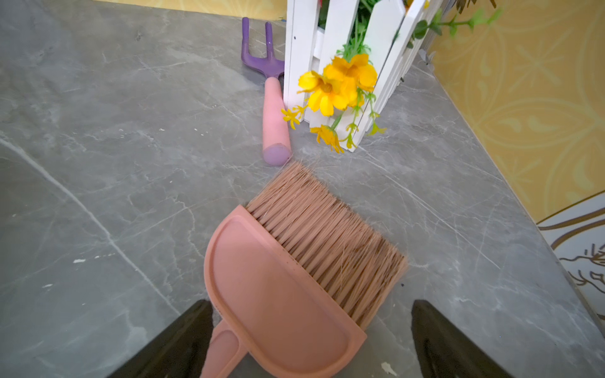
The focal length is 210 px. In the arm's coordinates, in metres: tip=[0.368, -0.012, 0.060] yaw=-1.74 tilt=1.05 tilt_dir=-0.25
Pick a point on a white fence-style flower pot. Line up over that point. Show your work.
White fence-style flower pot: pixel (327, 49)
Where the gripper would land: (294, 319)
Error right in the image ≈ 0.012 m
Error up in the image ≈ 0.167 m
Image right, in the arm's axes = (cos(yaw), sin(yaw)) = (cos(-1.74), sin(-1.74)) = (-0.168, -0.986)
Image up, in the arm's axes = (-sin(yaw), cos(yaw)) = (0.986, -0.168)
Move = error right × image right + error up × image up = 0.012 × (-0.168, -0.986) + 0.167 × (0.986, -0.168) = (0.163, -0.040) m
Goal = tip + move = (0.368, -0.012) + (0.163, -0.040) = (0.531, -0.052) m
Distance to move = √(0.163² + (-0.040)²) = 0.168 m
Lined up before moving (within 0.02 m)? 0.168 ≥ 0.02, so no
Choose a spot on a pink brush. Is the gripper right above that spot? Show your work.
Pink brush: pixel (284, 294)
Where the gripper would land: (294, 319)
Error right in the image ≈ -0.007 m
Error up in the image ≈ 0.013 m
Image right, in the arm's axes = (cos(yaw), sin(yaw)) = (cos(-1.74), sin(-1.74)) = (-0.168, -0.986)
Image up, in the arm's axes = (-sin(yaw), cos(yaw)) = (0.986, -0.168)
Move = error right × image right + error up × image up = -0.007 × (-0.168, -0.986) + 0.013 × (0.986, -0.168) = (0.014, 0.005) m
Goal = tip + move = (0.368, -0.012) + (0.014, 0.005) = (0.382, -0.007) m
Distance to move = √(0.014² + 0.005²) = 0.015 m
Lined up (within 0.02 m)? 0.015 < 0.02, so yes
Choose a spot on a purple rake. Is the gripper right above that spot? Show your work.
Purple rake: pixel (270, 65)
Where the gripper would land: (294, 319)
Error right in the image ≈ -0.041 m
Error up in the image ≈ 0.257 m
Image right, in the arm's axes = (cos(yaw), sin(yaw)) = (cos(-1.74), sin(-1.74)) = (-0.168, -0.986)
Image up, in the arm's axes = (-sin(yaw), cos(yaw)) = (0.986, -0.168)
Move = error right × image right + error up × image up = -0.041 × (-0.168, -0.986) + 0.257 × (0.986, -0.168) = (0.260, -0.003) m
Goal = tip + move = (0.368, -0.012) + (0.260, -0.003) = (0.628, -0.015) m
Distance to move = √(0.260² + (-0.003)²) = 0.260 m
Lined up (within 0.02 m)? 0.260 ≥ 0.02, so no
